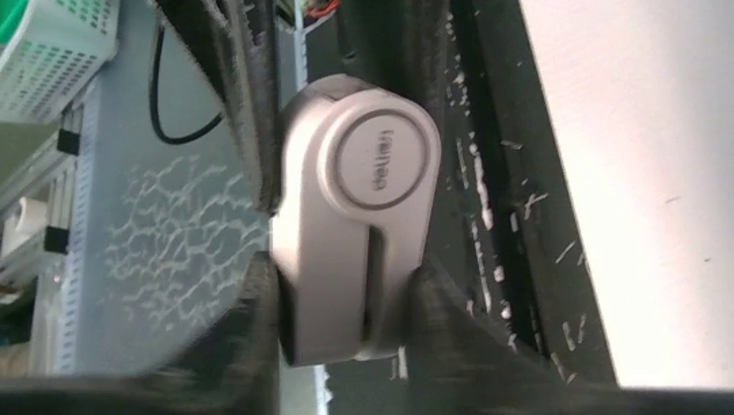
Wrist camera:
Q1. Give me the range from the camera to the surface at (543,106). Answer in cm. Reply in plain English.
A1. The depth of the surface at (543,106) is 29.7 centimetres.

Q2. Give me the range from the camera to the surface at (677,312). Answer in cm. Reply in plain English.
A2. The depth of the surface at (677,312) is 22.6 centimetres.

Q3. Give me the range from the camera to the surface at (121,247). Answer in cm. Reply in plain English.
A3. The depth of the surface at (121,247) is 54.8 centimetres.

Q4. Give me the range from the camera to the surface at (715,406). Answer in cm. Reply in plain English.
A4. The depth of the surface at (715,406) is 3.4 centimetres.

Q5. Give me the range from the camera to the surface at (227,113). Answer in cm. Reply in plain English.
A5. The depth of the surface at (227,113) is 13.4 centimetres.

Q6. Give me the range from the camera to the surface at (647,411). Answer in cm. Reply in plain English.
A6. The depth of the surface at (647,411) is 3.4 centimetres.

